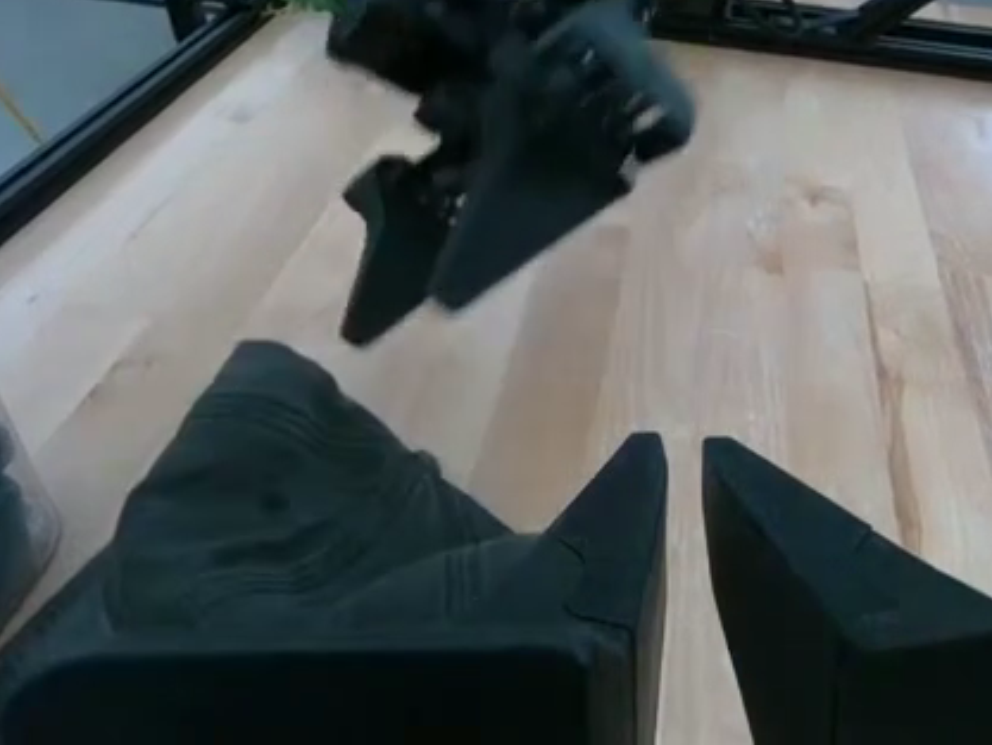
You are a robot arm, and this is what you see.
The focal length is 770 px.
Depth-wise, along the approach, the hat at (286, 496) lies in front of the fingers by 16.3 centimetres.
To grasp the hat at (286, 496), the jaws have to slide left.
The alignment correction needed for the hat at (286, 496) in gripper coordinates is 13.4 centimetres to the left and 11.0 centimetres down.
